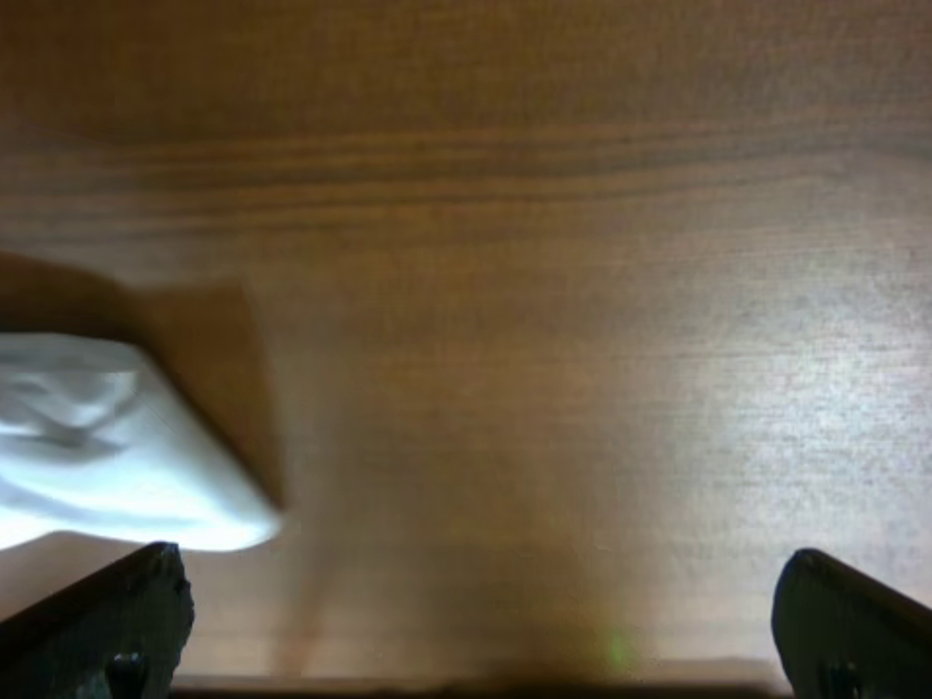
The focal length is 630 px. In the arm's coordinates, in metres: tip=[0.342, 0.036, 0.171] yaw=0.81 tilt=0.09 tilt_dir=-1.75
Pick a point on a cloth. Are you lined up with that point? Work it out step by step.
Cloth: pixel (35, 437)
Where the gripper would land: (519, 228)
Error right in the image ≈ -0.225 m
Error up in the image ≈ -0.101 m
Image right, in the arm's axes = (cos(yaw), sin(yaw)) = (cos(0.81), sin(0.81)) = (0.689, 0.724)
Image up, in the arm's axes = (-sin(yaw), cos(yaw)) = (-0.724, 0.689)
Move = error right × image right + error up × image up = -0.225 × (0.689, 0.724) + (-0.101) × (-0.724, 0.689) = (-0.082, -0.232) m
Target = tip + move = (0.342, 0.036) + (-0.082, -0.232) = (0.260, -0.196) m
Distance to move = √((-0.082)² + (-0.232)²) = 0.246 m
Lined up (within 0.02 m)? 0.246 ≥ 0.02, so no
